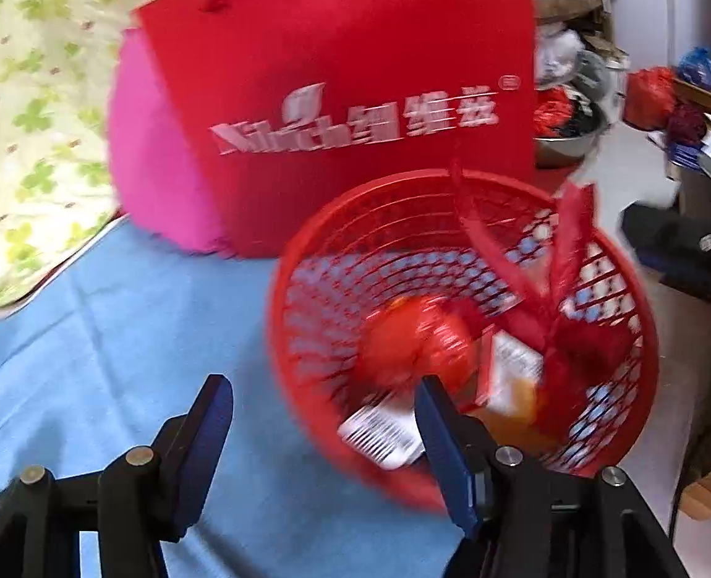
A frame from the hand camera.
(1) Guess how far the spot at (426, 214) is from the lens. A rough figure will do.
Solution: It's about 12 inches away.
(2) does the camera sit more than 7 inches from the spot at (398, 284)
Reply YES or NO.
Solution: YES
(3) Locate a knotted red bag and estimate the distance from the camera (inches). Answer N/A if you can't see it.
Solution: (415, 348), 8 inches
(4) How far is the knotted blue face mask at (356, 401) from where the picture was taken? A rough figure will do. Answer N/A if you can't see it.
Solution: N/A
